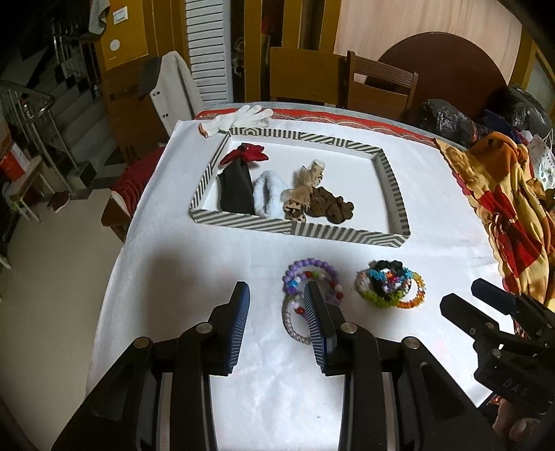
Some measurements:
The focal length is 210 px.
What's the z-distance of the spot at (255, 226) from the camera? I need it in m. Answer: 0.297m
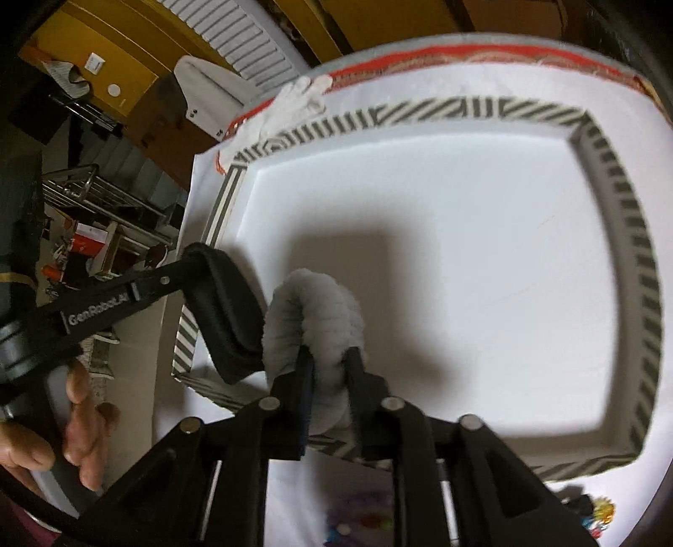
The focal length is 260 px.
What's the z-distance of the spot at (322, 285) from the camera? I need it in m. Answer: 0.125m
